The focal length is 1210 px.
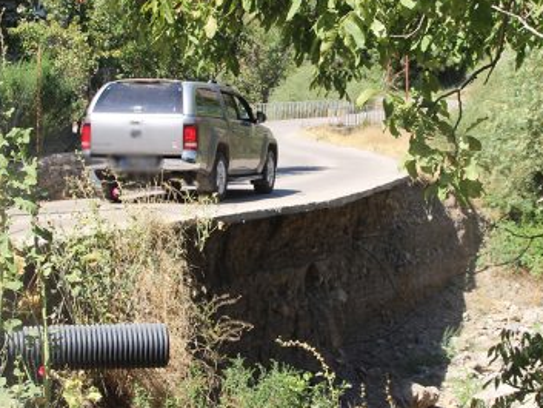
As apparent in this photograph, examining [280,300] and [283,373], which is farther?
[280,300]

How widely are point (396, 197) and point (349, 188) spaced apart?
2.16 meters

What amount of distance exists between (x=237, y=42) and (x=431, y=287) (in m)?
14.4

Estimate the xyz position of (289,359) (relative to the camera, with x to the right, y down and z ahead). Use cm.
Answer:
(22, 182, 1415)

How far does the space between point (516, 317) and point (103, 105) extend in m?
9.18

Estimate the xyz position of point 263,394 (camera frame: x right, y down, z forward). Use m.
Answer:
(-0.06, 1.40, 8.86)

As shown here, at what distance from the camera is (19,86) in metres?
18.1

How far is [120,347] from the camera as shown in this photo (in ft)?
23.3

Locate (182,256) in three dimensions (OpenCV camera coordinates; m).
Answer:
(-0.73, 0.43, 9.84)

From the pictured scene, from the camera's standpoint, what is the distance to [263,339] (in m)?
14.0

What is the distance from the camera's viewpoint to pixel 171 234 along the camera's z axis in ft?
31.4

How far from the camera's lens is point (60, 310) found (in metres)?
7.99

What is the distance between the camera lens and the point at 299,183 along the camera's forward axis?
20448 mm

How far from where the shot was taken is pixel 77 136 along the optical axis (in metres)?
20.7

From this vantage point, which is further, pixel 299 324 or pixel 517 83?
pixel 517 83

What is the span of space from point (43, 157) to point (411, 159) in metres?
13.4

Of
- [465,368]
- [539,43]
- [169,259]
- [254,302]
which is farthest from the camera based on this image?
[465,368]

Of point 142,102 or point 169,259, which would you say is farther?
point 142,102

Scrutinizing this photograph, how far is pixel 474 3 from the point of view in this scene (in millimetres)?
5096

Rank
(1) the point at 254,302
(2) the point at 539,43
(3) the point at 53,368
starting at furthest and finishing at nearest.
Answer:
(1) the point at 254,302, (3) the point at 53,368, (2) the point at 539,43

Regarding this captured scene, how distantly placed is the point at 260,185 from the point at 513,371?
11.0 meters

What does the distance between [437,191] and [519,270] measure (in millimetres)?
18578

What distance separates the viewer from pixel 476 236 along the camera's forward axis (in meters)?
24.5
